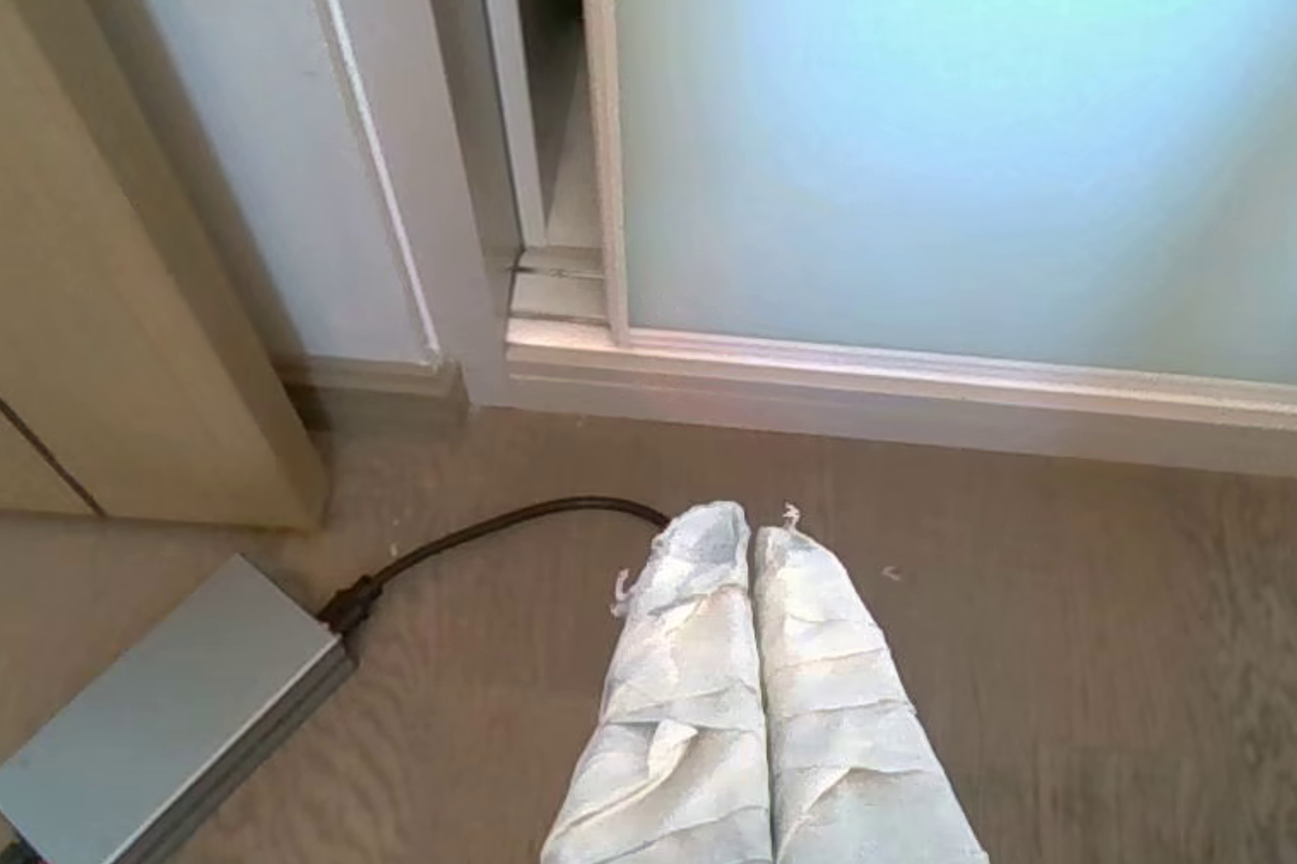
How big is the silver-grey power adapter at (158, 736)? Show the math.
Real size: about 21.7 cm
Endpoints: (41, 854), (294, 601)
Apparent size = sqrt((294 - 41)^2 + (854 - 601)^2) = 358 px
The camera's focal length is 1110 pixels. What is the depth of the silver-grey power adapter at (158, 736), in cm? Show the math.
Distance from the camera = focal length * real size / apparent size = 1110 * 21.7 / 358 = 67.3 cm
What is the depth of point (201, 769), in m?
0.692
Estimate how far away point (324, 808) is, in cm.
73.7
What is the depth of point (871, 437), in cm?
85.5
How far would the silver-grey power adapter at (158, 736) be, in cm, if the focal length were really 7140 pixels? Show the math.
Distance from the camera = focal length * real size / apparent size = 7140 * 21.7 / 358 = 432.8 cm
